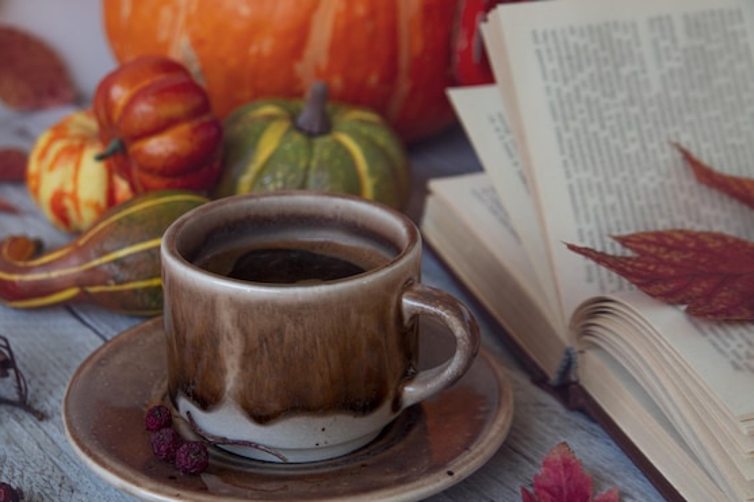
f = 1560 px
the depth at the small orange pumpkin near 159,126 (centimetres)? -> About 65.8 centimetres from the camera.
Distance, the small orange pumpkin near 159,126 to the ceramic saucer near 274,485 (centimetres)? -> ~21.3 centimetres
Give me the range from the camera to the green striped pumpkin near 92,259. Answer in centimetres. -> It's 61.8 centimetres away.
Report the depth value at the ceramic coffee cup near 299,324. Answer in centimetres. -> Its depth is about 49.4 centimetres.
Estimate the camera's range to the red striped mini pumpkin near 73,173. Answer in centimetres. -> It's roughly 69.1 centimetres from the lens.
Which of the point at 428,117 or the point at 90,485 is the shorter distance from the camera? -> The point at 90,485 is nearer the lens.
Is it the ceramic saucer or the point at 720,87 that's closer to the camera? -> Pretty sure it's the ceramic saucer.
What is the distance between the camera and the point at 463,444 (centimetres)? -> Roughly 51.5 centimetres from the viewpoint.
